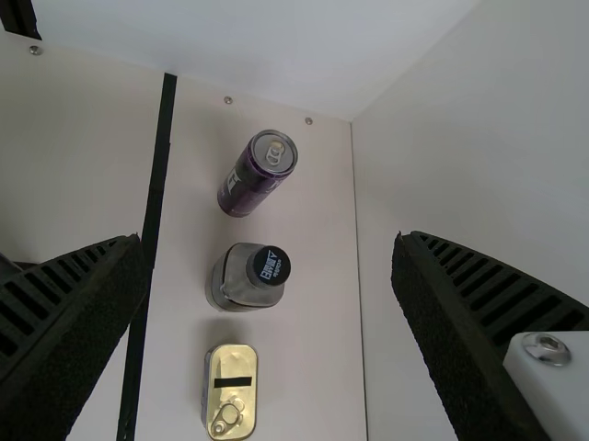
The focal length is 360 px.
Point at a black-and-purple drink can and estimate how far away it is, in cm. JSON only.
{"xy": [269, 158], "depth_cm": 38.9}
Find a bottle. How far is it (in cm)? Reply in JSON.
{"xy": [248, 277], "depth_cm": 33.8}
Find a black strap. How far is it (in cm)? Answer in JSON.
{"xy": [130, 400], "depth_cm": 39.8}
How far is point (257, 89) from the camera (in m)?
0.575
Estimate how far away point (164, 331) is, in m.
0.432
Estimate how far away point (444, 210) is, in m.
0.433
